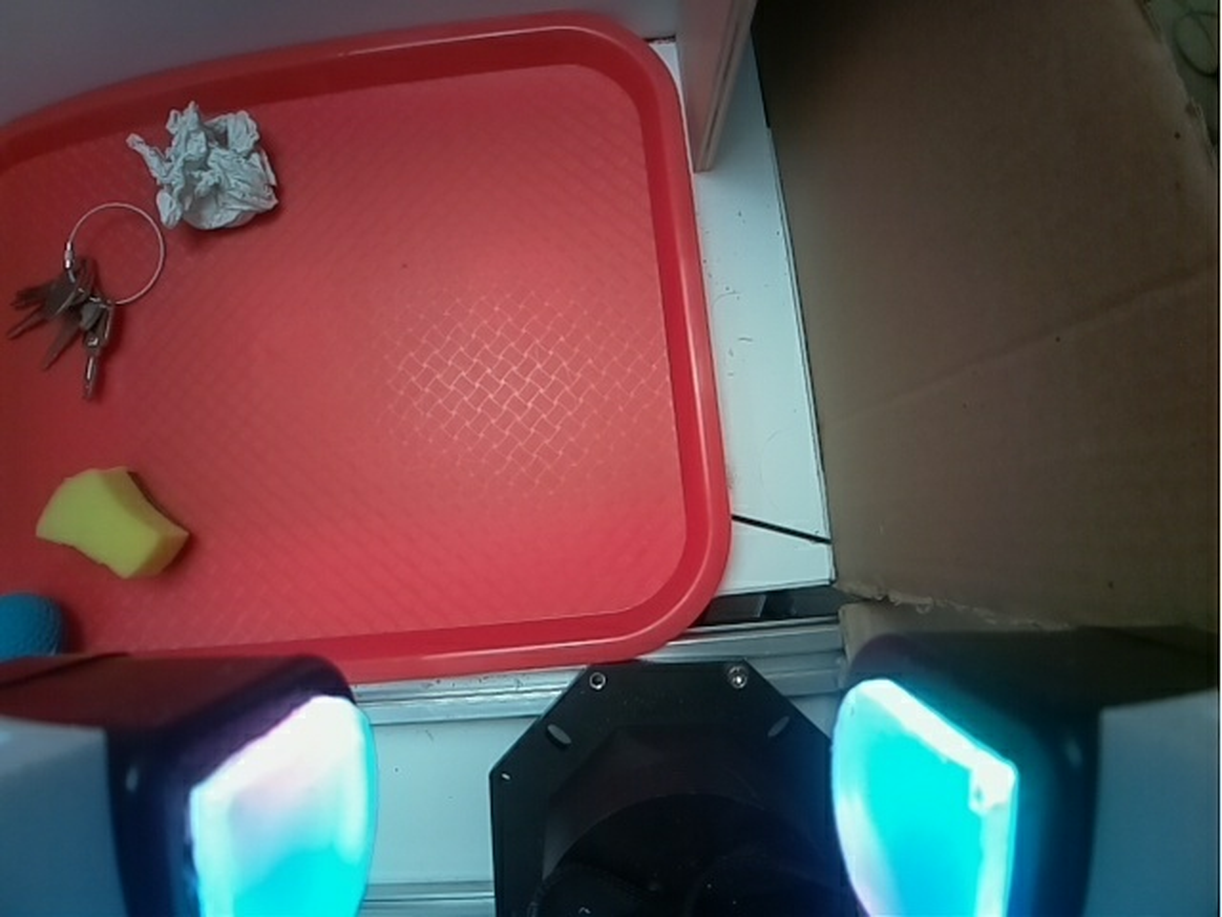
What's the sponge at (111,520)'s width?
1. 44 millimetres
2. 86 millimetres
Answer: 1.
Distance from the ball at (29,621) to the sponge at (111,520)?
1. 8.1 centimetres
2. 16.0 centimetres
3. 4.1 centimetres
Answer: 1.
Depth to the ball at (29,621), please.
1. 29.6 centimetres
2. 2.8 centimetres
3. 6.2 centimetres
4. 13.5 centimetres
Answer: 1.
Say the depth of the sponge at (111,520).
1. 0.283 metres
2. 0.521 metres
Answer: 1.
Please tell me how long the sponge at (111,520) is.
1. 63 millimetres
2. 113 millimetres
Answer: 1.
